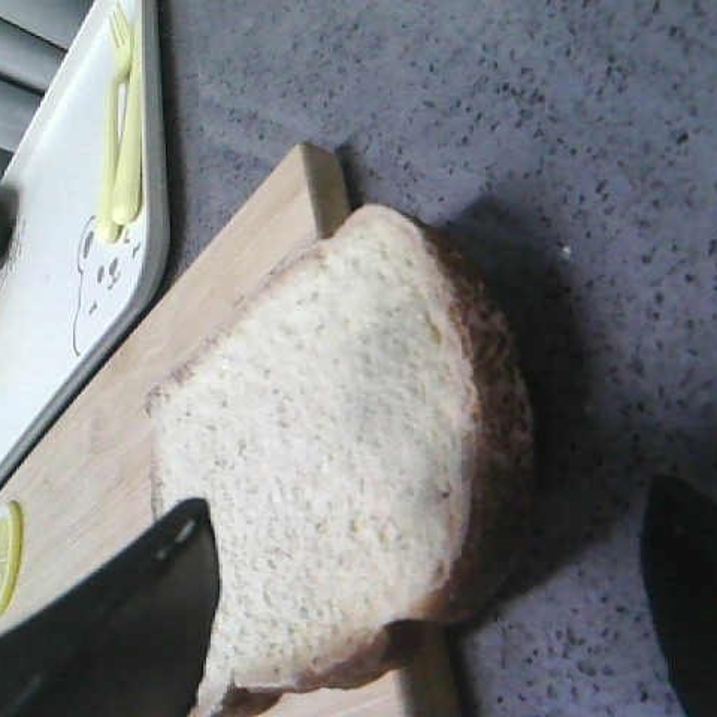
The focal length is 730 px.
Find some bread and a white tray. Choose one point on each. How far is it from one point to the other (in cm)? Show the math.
Bread: pixel (347, 424), depth ≈ 17.0 cm
White tray: pixel (64, 295), depth ≈ 45.5 cm
Gap in the image plane ≈ 20.7 cm
Depth gap = 45.5 - 17.0 = 28.5 cm
Straight-line distance = √(gap in the image plane² + depth gap²) = √(20.7² + 28.5²) = 35.2 cm
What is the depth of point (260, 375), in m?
0.20
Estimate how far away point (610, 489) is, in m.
0.15
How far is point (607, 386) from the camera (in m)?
0.16
